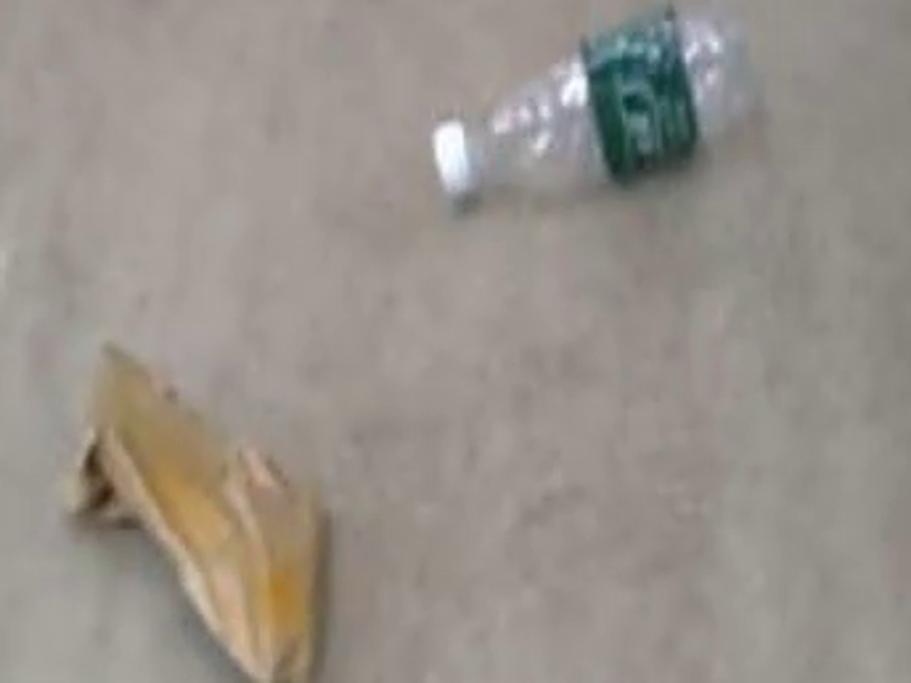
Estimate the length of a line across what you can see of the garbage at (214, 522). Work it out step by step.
Physical span ≈ 15.5 cm
Endpoints: (91, 406), (317, 619)
Span in pixels = √((317 − 91)² + (619 − 406)²) = 311 px
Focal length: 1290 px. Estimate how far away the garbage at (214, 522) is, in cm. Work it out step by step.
Distance from the camera = focal length × physical span / span in pixels = 1290 × 15.5 / 311 = 64.3 cm
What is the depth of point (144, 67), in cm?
91.4
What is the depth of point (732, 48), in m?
0.711
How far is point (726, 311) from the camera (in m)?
0.669
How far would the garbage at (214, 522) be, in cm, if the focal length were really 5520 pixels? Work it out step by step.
Distance from the camera = focal length × physical span / span in pixels = 5520 × 15.5 / 311 = 275.1 cm
